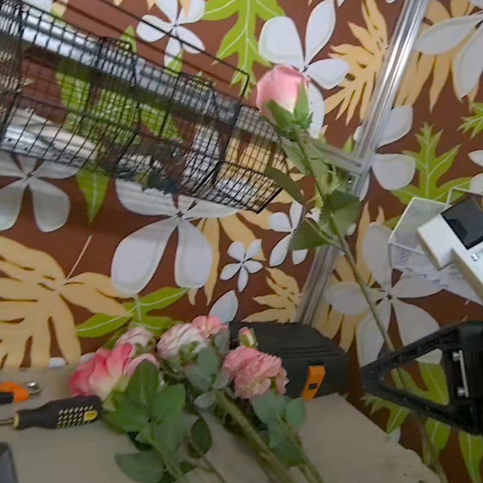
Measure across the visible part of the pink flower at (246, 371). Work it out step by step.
Actual size ~ 8.0 cm
Opposite edges: (227, 374), (283, 366)
Apparent size = sqrt((283 - 227)**2 + (374 - 366)**2) = 57 px
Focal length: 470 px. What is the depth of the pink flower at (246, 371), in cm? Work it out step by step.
Distance = focal length * actual size / apparent size = 470 * 8.0 / 57 = 66.0 cm
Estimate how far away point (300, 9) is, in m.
0.756
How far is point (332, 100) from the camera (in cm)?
87.3
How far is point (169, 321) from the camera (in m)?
0.786
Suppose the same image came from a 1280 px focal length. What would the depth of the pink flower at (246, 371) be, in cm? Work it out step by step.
Distance = focal length * actual size / apparent size = 1280 * 8.0 / 57 = 179.6 cm
